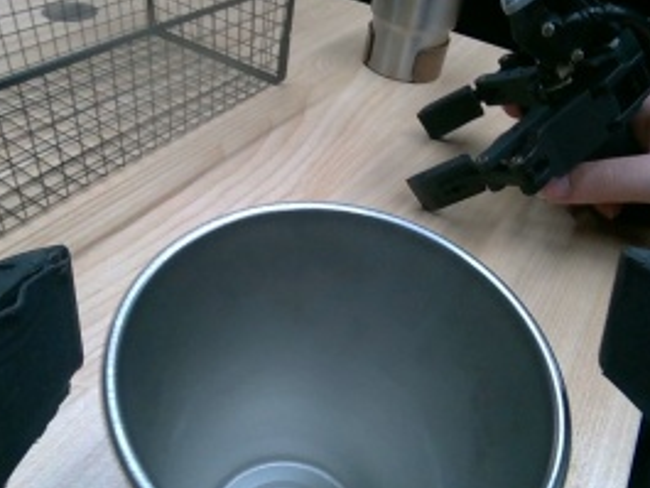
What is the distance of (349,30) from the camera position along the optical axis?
1.697 feet

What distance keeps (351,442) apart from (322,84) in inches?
12.36

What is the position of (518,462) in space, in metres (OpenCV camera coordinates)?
(0.038, 0.043, 0.108)

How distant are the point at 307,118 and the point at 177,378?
0.910 feet

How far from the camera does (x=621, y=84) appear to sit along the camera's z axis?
0.898 ft

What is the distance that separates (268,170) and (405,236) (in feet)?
0.678

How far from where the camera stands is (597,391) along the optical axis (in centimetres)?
24.1

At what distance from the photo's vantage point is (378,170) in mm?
344

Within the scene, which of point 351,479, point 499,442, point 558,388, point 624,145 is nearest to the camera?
point 558,388

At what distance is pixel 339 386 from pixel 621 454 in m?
0.130

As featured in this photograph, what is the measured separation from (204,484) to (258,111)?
10.70 inches

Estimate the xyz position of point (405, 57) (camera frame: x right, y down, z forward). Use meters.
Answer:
(0.065, -0.152, 0.434)

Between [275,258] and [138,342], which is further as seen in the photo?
[275,258]

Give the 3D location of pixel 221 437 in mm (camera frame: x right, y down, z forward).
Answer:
(-33, 61, 166)

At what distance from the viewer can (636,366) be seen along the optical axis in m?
0.084

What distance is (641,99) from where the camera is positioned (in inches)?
10.83

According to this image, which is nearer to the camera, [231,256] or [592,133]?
[231,256]

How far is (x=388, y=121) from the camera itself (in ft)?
1.297

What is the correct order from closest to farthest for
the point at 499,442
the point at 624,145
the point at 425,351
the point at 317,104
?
1. the point at 499,442
2. the point at 425,351
3. the point at 624,145
4. the point at 317,104

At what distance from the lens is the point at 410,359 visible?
147mm

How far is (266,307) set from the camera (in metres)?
0.146

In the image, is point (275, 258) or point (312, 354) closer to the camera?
point (275, 258)

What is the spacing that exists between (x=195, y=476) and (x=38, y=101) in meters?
0.299
